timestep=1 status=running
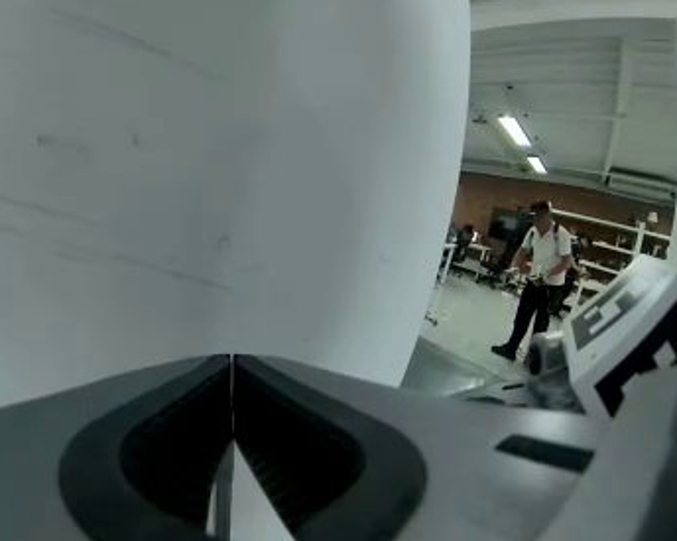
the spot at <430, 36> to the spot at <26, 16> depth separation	0.258 m
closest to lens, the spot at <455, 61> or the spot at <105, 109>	the spot at <105, 109>
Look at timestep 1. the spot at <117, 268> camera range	0.145 m
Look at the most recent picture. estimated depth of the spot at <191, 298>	0.192 m
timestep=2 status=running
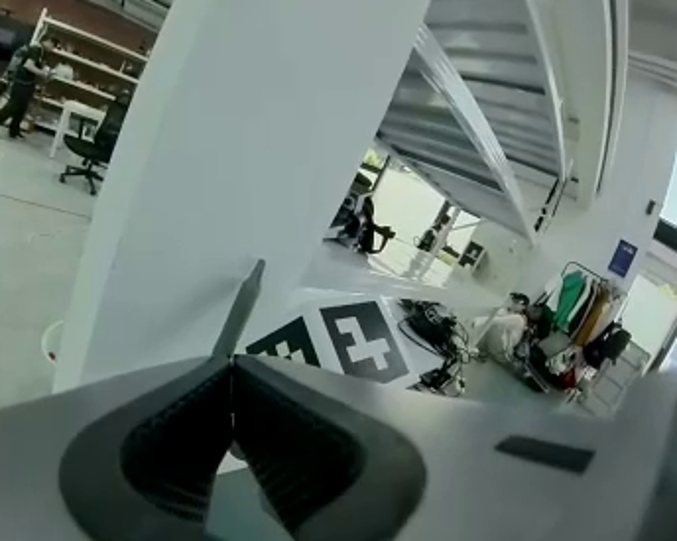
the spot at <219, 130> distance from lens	0.195 m
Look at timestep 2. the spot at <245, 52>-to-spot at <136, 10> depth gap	2.600 m
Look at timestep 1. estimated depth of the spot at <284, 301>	0.262 m
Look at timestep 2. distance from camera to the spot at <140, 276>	0.215 m
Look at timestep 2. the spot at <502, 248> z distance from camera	4.323 m
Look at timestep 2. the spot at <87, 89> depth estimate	2.943 m
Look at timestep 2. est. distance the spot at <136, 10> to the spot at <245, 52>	5.507 m
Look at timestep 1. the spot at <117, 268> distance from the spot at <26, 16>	0.157 m
